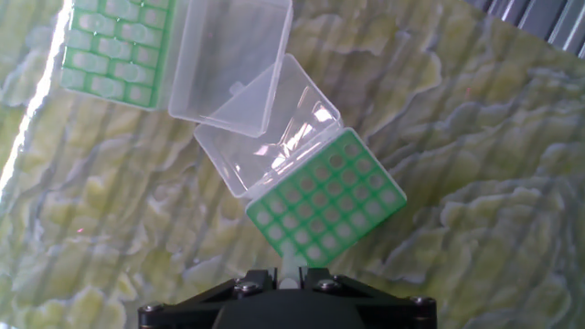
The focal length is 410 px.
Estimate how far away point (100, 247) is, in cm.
52.4
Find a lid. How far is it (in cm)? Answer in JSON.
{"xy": [254, 161], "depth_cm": 48.7}
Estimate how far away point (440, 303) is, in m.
0.53
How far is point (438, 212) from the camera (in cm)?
51.1
